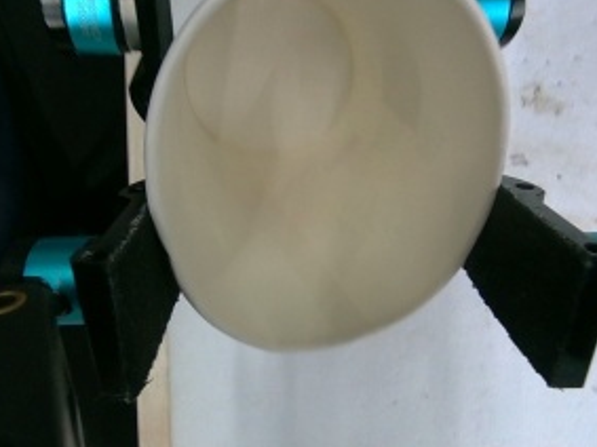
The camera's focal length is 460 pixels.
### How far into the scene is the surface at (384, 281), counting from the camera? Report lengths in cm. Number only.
9.9

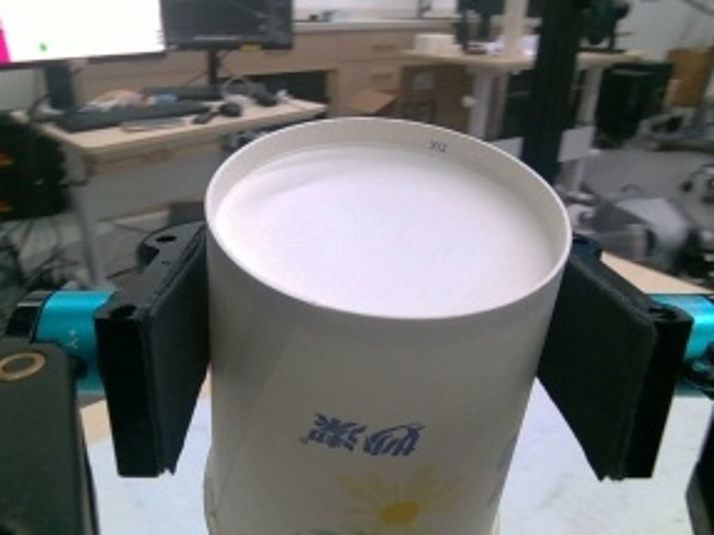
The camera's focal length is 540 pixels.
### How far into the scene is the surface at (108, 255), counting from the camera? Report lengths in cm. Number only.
213.7

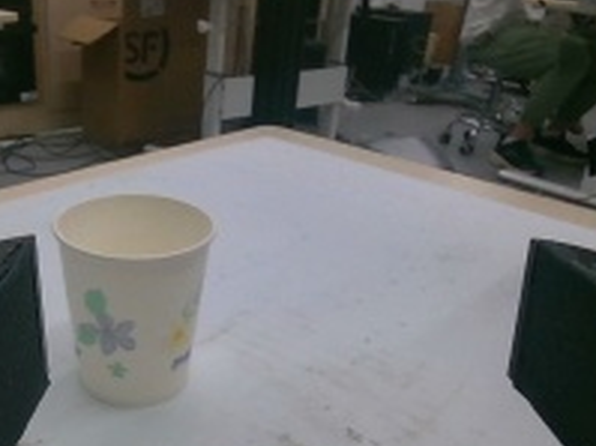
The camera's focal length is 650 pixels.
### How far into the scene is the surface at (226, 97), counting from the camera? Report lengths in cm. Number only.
239.5

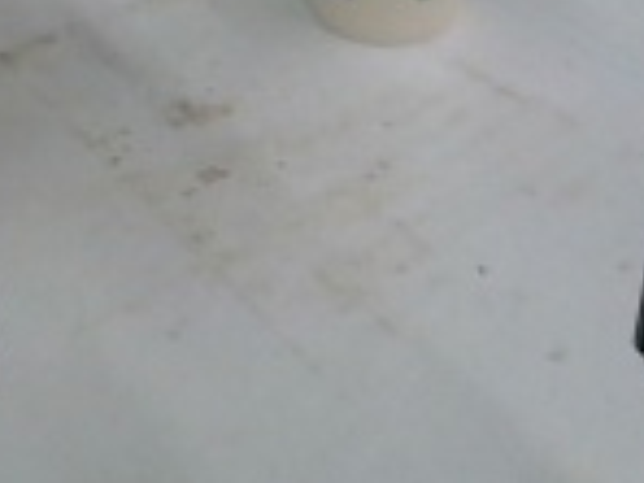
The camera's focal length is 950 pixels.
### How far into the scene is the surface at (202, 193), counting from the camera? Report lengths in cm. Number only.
27.4

